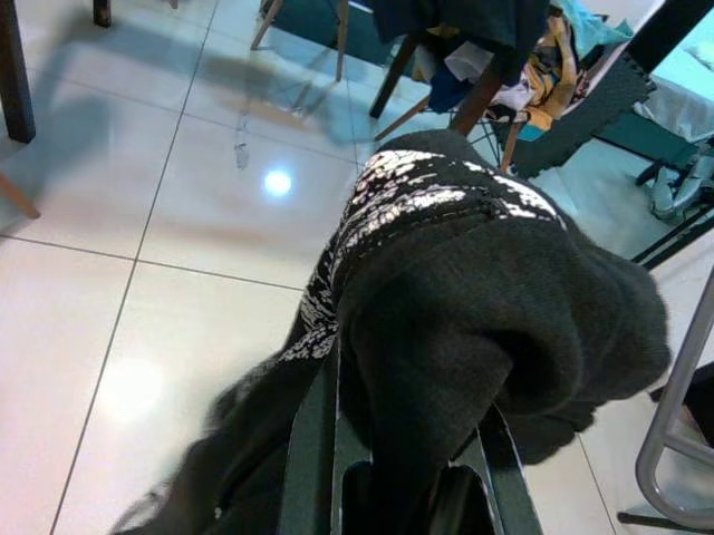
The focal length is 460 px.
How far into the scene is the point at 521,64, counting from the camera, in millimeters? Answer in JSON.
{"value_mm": 930}
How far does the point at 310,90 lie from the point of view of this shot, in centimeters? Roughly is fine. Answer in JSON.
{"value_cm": 160}
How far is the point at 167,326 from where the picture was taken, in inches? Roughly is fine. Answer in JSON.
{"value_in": 36}
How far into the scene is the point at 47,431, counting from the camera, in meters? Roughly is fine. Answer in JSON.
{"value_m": 0.74}
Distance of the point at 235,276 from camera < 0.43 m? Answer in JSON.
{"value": false}
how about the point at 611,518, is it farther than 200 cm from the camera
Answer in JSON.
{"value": false}
